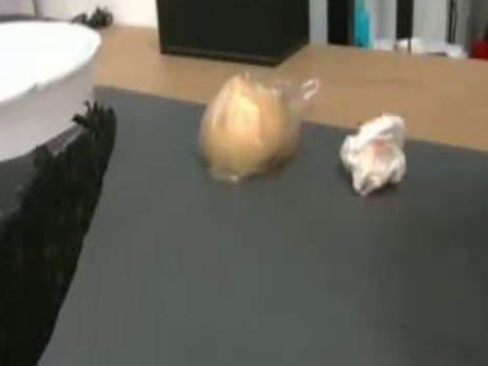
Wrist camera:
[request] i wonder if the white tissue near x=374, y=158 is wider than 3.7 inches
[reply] No.
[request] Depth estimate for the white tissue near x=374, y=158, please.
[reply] 16.0 inches.
